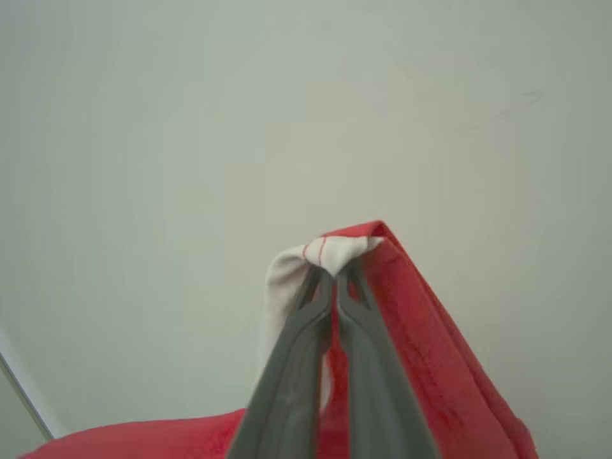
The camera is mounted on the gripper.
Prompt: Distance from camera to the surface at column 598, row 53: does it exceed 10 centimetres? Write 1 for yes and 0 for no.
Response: 1

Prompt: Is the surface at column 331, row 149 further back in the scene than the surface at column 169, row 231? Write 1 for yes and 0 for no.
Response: 0

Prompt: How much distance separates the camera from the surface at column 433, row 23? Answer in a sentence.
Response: From the viewpoint of this photo, the surface at column 433, row 23 is 36.3 centimetres away.

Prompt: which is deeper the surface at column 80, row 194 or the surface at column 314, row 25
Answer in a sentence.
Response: Of the surface at column 80, row 194 and the surface at column 314, row 25, the one farther from the camera is the surface at column 80, row 194.

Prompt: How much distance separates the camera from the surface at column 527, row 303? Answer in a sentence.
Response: The z-distance from the camera to the surface at column 527, row 303 is 39.4 centimetres.

